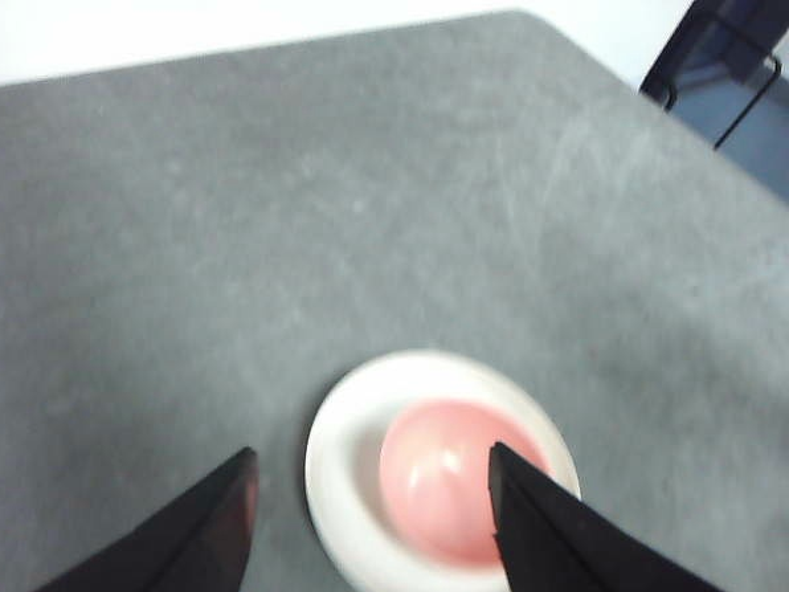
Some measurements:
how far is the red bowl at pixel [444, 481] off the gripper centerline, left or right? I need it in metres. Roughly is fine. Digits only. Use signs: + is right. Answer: 0.05
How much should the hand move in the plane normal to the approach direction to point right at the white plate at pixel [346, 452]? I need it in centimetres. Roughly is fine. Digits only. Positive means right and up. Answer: -2, -17
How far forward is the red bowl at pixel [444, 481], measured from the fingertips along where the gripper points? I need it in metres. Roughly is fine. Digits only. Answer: 0.27
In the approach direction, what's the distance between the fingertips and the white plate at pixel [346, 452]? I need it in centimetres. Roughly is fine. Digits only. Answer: 27
